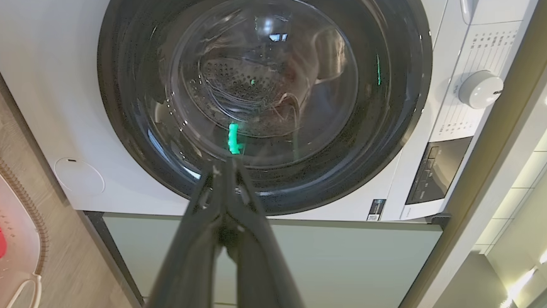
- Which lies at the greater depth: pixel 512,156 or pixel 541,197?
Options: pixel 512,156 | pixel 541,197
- pixel 541,197
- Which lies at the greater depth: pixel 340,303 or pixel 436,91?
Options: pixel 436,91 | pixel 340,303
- pixel 340,303
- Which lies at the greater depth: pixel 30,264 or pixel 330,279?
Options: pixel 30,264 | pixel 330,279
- pixel 330,279
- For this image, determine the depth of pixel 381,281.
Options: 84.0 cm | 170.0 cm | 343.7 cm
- 84.0 cm
